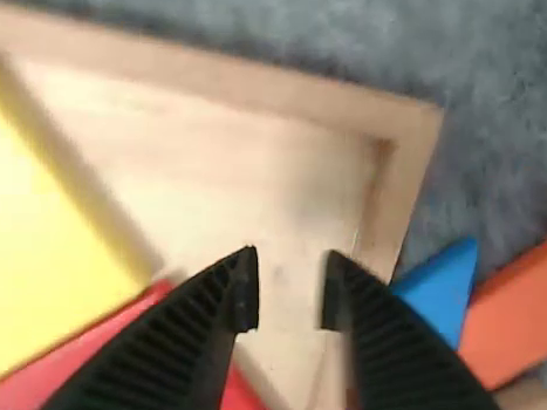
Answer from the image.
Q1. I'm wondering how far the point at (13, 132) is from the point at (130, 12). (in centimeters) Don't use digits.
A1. Four centimetres.

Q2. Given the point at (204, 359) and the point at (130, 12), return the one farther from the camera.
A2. The point at (130, 12).

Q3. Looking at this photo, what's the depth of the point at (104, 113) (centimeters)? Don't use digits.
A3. Fourteen centimetres.

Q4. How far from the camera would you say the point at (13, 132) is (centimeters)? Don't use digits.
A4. Thirteen centimetres.

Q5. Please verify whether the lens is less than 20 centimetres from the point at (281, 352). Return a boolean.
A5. True

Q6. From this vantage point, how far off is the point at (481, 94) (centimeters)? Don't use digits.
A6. Thirteen centimetres.

